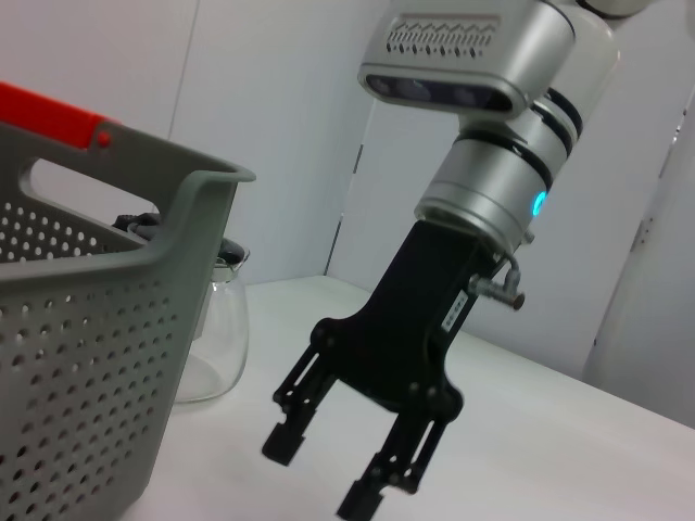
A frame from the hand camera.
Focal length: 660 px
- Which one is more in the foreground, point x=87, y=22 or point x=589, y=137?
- Point x=87, y=22
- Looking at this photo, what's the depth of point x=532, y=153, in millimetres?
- 342 millimetres
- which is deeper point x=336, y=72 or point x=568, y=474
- Point x=336, y=72
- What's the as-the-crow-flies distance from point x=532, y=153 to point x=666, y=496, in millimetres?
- 410 millimetres
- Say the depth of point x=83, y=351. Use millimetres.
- 268 millimetres
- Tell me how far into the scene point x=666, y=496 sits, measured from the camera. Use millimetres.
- 591 millimetres
